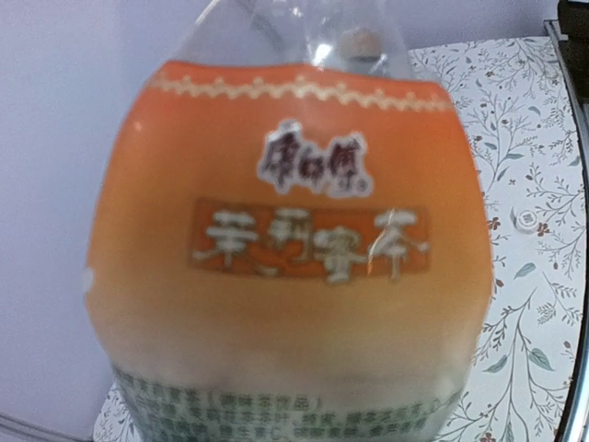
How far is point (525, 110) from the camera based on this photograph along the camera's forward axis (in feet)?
1.246

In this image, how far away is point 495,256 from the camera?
30.4 cm

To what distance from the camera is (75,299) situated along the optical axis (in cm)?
50.8

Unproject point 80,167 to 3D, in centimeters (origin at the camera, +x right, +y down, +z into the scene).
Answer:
(-40.9, -9.7, 51.0)

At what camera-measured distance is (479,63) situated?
0.493m

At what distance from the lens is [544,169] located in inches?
12.43

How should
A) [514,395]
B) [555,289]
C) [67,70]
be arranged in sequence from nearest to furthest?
1. [514,395]
2. [555,289]
3. [67,70]

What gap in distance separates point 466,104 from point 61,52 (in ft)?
2.497

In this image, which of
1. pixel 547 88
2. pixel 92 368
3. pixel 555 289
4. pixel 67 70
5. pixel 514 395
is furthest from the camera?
pixel 92 368

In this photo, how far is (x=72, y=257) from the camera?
505mm

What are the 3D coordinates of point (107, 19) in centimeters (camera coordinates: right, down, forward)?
(-39.4, -42.1, 49.9)

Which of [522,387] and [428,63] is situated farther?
[428,63]

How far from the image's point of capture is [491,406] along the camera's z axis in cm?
22.0

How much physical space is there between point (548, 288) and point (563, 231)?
74 millimetres

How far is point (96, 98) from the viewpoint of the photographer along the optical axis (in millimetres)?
516

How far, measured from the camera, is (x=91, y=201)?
1.745 ft

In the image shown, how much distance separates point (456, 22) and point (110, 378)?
113.5 centimetres

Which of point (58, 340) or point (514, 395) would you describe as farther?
point (58, 340)

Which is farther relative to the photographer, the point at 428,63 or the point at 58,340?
the point at 428,63

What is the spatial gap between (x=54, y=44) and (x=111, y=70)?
5.53 inches

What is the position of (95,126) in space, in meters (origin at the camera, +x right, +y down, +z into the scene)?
(-0.390, -0.179, 0.523)

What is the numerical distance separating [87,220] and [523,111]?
2.605 feet

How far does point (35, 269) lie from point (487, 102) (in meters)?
0.858
